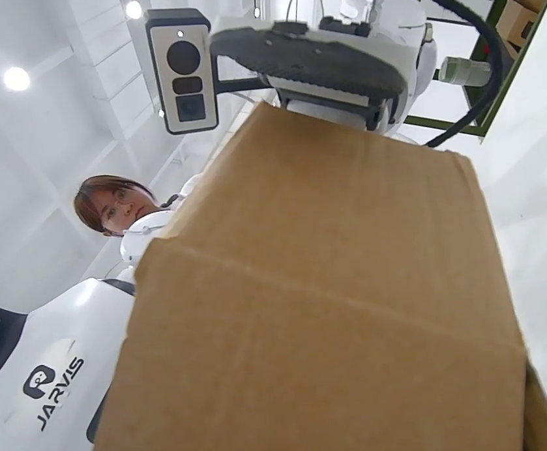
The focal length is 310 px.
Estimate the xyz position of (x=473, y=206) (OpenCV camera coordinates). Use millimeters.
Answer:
(52, -5, 76)

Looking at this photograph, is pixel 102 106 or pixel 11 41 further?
pixel 102 106

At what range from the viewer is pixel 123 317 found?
0.406 m

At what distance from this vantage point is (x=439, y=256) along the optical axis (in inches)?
2.54

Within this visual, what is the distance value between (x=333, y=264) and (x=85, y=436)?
0.390 m

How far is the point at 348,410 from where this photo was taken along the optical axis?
0.052 meters

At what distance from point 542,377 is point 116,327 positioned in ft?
1.561

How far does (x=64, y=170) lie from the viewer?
12.903 ft

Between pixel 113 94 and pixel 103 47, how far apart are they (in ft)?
1.787

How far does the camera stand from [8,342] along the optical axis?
0.397 metres

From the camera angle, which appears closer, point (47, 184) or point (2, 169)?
point (2, 169)

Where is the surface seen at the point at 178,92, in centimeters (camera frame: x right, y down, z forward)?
(-5.7, -7.9, 18.5)

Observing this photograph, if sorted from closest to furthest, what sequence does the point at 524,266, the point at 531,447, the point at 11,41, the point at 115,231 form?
1. the point at 531,447
2. the point at 524,266
3. the point at 115,231
4. the point at 11,41

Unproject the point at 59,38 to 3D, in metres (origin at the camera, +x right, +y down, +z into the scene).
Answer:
(-2.515, -2.176, 3.594)

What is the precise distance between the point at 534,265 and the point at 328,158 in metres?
0.370

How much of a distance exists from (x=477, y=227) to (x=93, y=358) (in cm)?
40.3

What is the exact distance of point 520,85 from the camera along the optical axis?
375mm

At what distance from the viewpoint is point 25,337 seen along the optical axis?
1.270 feet

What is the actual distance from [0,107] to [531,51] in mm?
4382

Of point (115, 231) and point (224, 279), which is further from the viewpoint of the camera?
point (115, 231)

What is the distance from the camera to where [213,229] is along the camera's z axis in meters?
0.061

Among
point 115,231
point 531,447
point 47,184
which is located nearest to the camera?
point 531,447

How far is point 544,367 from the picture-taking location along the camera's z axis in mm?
282
